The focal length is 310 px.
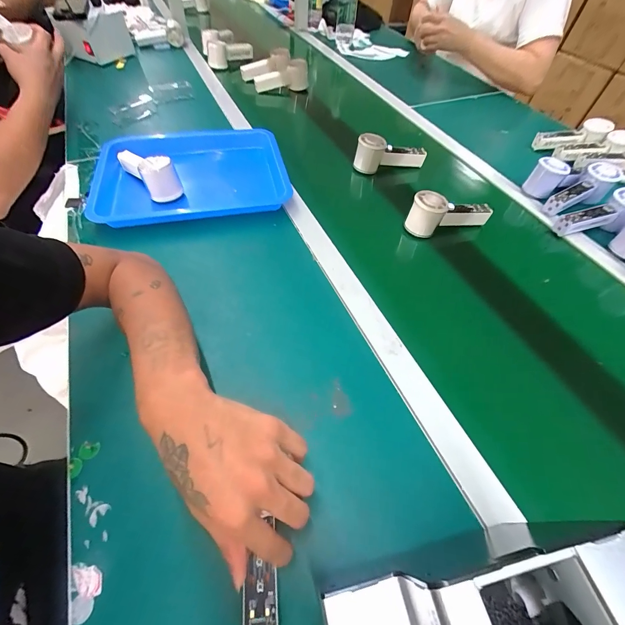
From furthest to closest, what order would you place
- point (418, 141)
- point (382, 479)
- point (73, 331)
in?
point (418, 141), point (73, 331), point (382, 479)

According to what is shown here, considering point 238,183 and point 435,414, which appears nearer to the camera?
point 435,414

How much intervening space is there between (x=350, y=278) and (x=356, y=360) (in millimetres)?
135

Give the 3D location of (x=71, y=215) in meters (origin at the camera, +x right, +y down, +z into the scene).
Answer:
(-0.415, -0.168, 0.532)

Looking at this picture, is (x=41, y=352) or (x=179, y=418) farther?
(x=41, y=352)

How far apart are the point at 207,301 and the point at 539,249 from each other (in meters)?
0.61

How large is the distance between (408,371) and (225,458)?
24.6 cm

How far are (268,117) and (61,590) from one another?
1187 mm

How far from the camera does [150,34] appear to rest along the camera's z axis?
1.14 m

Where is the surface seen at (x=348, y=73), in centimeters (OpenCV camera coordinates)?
(12.4, -82.6, 106.6)

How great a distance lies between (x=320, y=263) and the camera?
487 millimetres

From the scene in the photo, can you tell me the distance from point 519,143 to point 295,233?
786 mm

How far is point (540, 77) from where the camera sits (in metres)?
1.09

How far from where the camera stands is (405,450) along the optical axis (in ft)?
1.09

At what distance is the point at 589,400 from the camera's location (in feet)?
1.33

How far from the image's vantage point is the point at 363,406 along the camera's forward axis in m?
0.36

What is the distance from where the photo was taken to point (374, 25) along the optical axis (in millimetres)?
1207

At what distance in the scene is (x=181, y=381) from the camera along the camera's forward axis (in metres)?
0.24

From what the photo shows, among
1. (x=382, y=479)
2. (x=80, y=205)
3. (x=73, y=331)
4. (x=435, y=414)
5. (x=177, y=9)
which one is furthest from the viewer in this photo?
(x=177, y=9)

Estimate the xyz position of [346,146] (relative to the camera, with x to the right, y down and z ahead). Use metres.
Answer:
(0.101, -0.499, 0.929)

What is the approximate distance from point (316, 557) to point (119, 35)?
4.779ft

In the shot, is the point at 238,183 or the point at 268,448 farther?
the point at 238,183

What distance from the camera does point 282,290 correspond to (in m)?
0.46
